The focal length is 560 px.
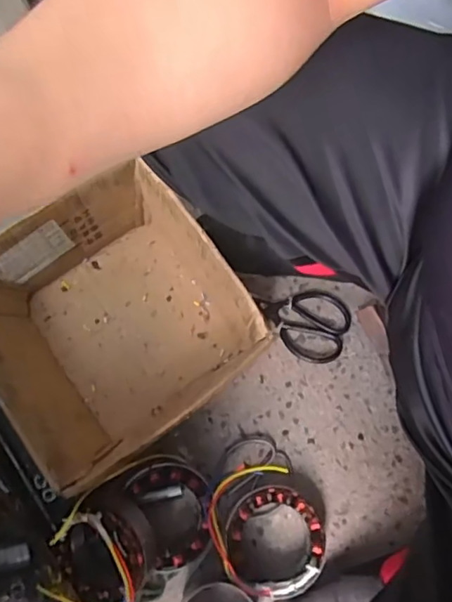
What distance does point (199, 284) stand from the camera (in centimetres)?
79.9

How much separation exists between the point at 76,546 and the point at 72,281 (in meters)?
0.33

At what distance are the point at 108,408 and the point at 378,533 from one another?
374 millimetres

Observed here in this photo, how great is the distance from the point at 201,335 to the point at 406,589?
473 millimetres

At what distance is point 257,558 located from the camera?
70.8 cm

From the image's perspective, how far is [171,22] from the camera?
0.808ft

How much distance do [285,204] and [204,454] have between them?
0.44 meters

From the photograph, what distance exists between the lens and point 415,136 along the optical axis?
372 millimetres

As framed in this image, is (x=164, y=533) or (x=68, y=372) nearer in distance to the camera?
(x=164, y=533)

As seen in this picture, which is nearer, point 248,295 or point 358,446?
point 248,295

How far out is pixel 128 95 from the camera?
0.24 metres

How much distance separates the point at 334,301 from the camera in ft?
2.63

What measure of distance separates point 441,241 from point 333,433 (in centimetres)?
47.8

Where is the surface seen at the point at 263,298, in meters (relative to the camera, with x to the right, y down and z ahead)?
(0.055, -0.006, 0.816)

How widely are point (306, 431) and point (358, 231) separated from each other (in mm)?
416

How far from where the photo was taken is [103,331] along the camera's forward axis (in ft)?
2.56

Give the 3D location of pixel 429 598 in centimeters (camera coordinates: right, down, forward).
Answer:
(11.8, 17.2, 33.9)

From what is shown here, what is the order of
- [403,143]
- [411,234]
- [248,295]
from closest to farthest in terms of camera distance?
[403,143], [411,234], [248,295]

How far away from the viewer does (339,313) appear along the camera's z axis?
0.80 metres

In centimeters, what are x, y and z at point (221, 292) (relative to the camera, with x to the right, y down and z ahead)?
(-0.5, -1.2, 71.6)

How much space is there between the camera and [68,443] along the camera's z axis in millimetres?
647

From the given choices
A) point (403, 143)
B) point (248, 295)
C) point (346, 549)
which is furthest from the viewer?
point (346, 549)
